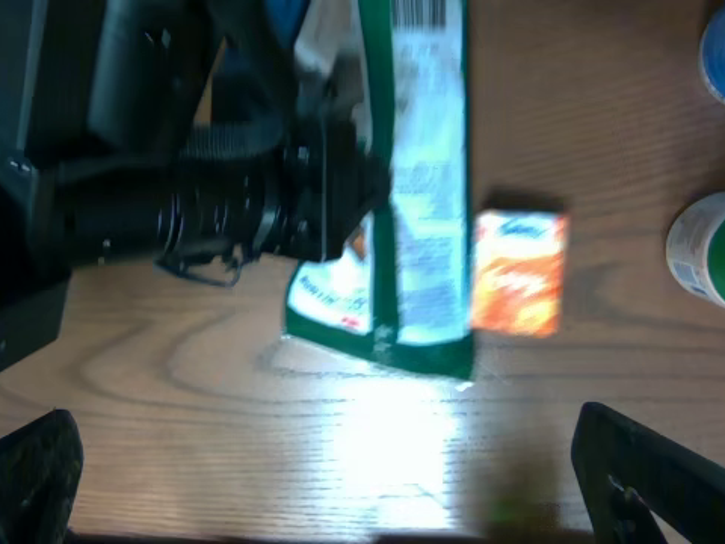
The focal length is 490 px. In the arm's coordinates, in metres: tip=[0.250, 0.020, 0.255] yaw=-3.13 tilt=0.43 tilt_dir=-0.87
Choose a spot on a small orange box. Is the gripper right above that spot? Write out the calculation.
Small orange box: at (521, 236)
Going straight down, the gripper lands at: (421, 289)
Offset right in the image: about 0.059 m
Offset up in the image: about 0.036 m
Image right, in the arm's axes = (cos(yaw), sin(yaw)) = (cos(-3.13), sin(-3.13)) = (-1.000, -0.012)
Image up, in the arm's axes = (-sin(yaw), cos(yaw)) = (0.012, -1.000)
Move = offset right * image right + offset up * image up = 0.059 * (-1.000, -0.012) + 0.036 * (0.012, -1.000) = (-0.059, -0.037) m
New position = tip + move = (0.250, 0.020) + (-0.059, -0.037) = (0.191, -0.017) m
Distance to move = sqrt((-0.059)^2 + (-0.037)^2) = 0.070 m
Lined up (within 0.02 m)? 0.070 >= 0.02, so no
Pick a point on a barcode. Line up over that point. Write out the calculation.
Barcode: at (681, 269)
Going straight down, the gripper lands at: (421, 289)
Offset right in the image: about 0.147 m
Offset up in the image: about 0.018 m
Image right, in the arm's axes = (cos(yaw), sin(yaw)) = (cos(-3.13), sin(-3.13)) = (-1.000, -0.012)
Image up, in the arm's axes = (-sin(yaw), cos(yaw)) = (0.012, -1.000)
Move = offset right * image right + offset up * image up = 0.147 * (-1.000, -0.012) + 0.018 * (0.012, -1.000) = (-0.147, -0.020) m
New position = tip + move = (0.250, 0.020) + (-0.147, -0.020) = (0.103, 0.000) m
Distance to move = sqrt((-0.147)^2 + (-0.020)^2) = 0.148 m
Already lined up (within 0.02 m)? 0.148 >= 0.02, so no
